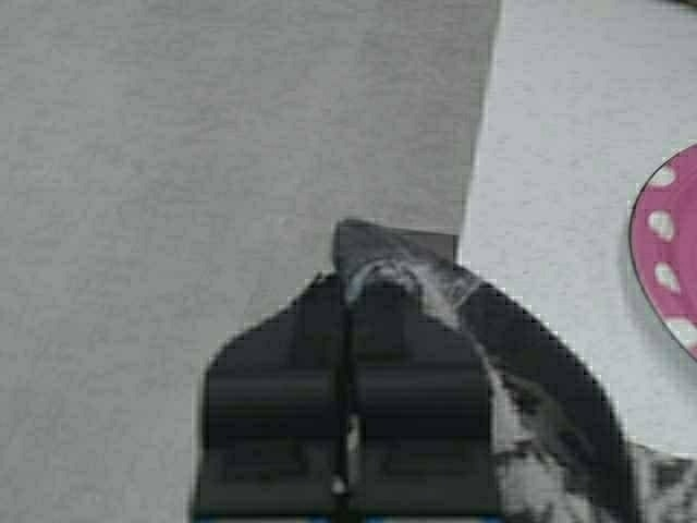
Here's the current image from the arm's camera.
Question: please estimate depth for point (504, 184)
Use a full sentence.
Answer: In camera coordinates, point (504, 184) has a depth of 380 millimetres.

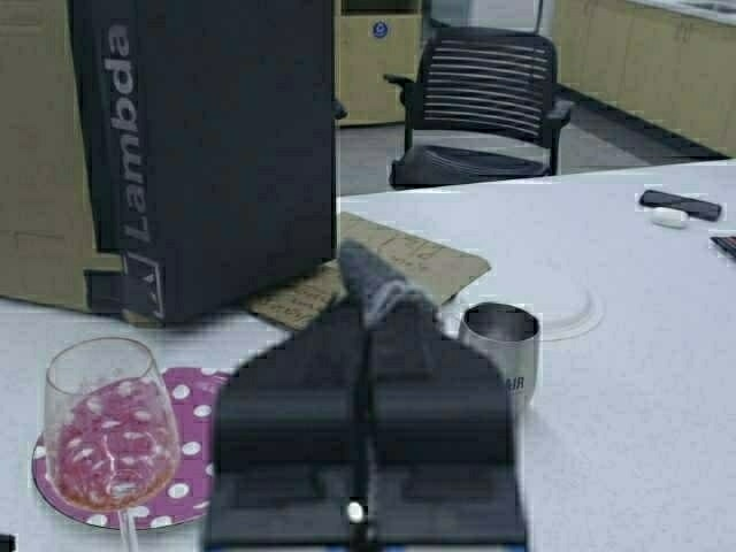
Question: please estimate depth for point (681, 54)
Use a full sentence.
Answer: In camera coordinates, point (681, 54) has a depth of 3654 millimetres.

